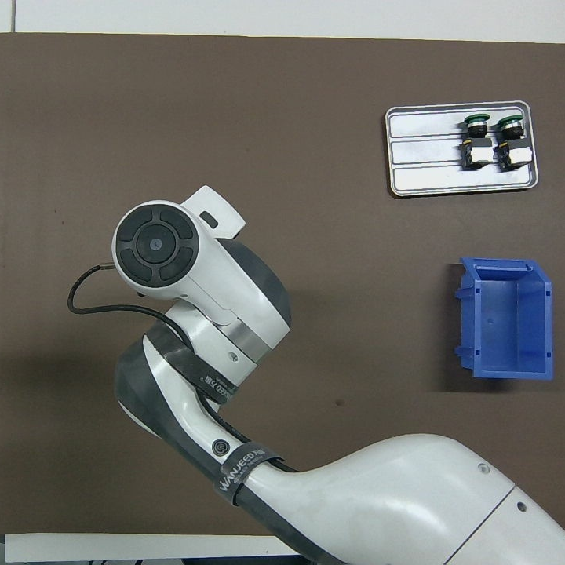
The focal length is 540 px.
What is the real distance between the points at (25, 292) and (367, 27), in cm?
70.2
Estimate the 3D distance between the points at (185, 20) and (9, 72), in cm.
30.1
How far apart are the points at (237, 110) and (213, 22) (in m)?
0.15
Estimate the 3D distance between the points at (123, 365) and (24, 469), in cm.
46.7
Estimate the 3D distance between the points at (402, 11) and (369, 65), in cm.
11.1
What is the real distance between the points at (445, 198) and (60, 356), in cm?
66.3
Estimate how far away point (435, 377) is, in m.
0.84
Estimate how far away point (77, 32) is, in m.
0.89
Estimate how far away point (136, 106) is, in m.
0.88
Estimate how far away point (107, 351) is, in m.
0.84
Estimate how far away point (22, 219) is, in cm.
85.2
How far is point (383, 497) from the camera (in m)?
0.36
